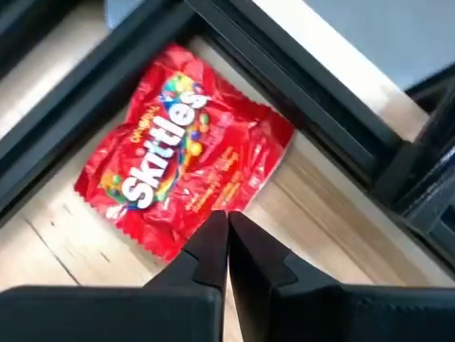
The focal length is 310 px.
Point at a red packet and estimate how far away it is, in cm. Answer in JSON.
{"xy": [184, 151], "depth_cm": 13.3}
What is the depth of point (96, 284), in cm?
14.2
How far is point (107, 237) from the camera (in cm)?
14.3
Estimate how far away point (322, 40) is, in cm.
13.9
